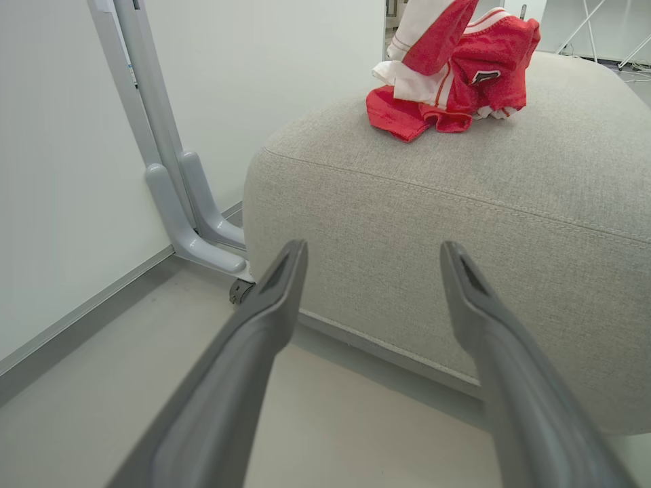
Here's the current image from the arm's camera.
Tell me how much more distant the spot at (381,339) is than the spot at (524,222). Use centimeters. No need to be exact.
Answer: 13 cm
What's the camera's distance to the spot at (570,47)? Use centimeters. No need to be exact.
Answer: 240 cm
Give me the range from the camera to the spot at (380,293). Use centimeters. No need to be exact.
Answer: 35 cm
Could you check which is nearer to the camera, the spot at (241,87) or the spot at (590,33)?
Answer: the spot at (241,87)
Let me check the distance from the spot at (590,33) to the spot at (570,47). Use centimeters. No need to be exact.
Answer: 16 cm
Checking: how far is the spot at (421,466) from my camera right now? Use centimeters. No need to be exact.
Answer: 39 cm
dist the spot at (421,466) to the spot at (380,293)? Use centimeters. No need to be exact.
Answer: 22 cm
